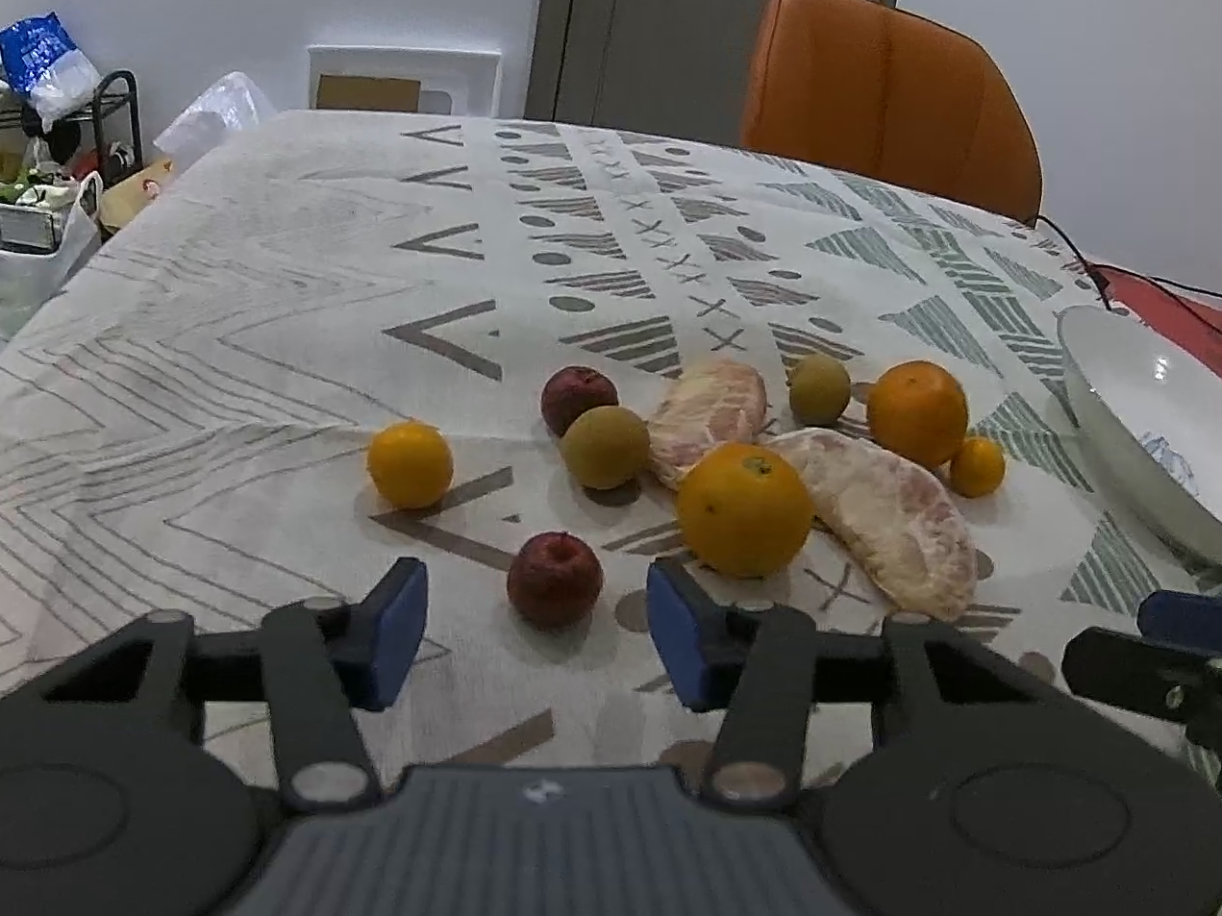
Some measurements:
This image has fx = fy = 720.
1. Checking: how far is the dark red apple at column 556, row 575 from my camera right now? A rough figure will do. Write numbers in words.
Seventeen centimetres
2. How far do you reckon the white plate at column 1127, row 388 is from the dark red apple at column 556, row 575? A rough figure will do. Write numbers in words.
Thirty-seven centimetres
